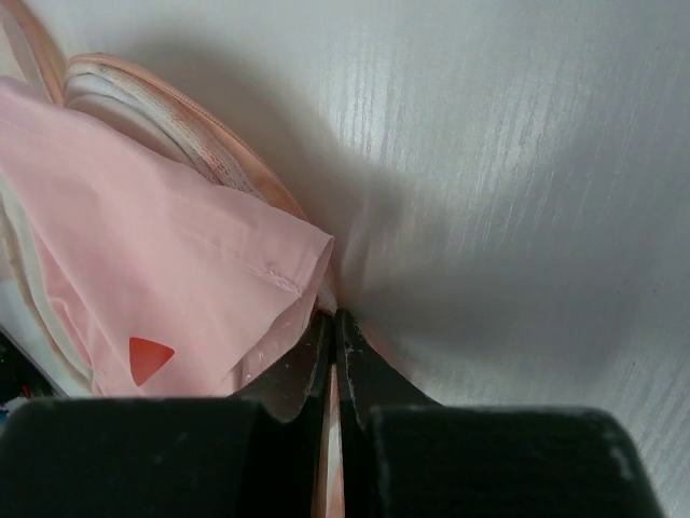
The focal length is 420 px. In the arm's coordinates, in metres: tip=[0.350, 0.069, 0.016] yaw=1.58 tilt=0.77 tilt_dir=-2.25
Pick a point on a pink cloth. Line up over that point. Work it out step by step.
Pink cloth: pixel (174, 272)
Where the gripper would land: (338, 317)
Error right in the picture ~ -0.045 m
Error up in the picture ~ 0.017 m
Picture right, in the arm's axes = (cos(yaw), sin(yaw)) = (cos(1.58), sin(1.58)) = (-0.009, 1.000)
Picture up, in the arm's axes = (-sin(yaw), cos(yaw)) = (-1.000, -0.009)
Move = error right * picture right + error up * picture up = -0.045 * (-0.009, 1.000) + 0.017 * (-1.000, -0.009) = (-0.017, -0.045) m
Target = tip + move = (0.350, 0.069) + (-0.017, -0.045) = (0.333, 0.024) m
Length of the move = sqrt((-0.017)**2 + (-0.045)**2) = 0.048 m
Lined up before moving (within 0.02 m)? 0.048 >= 0.02, so no
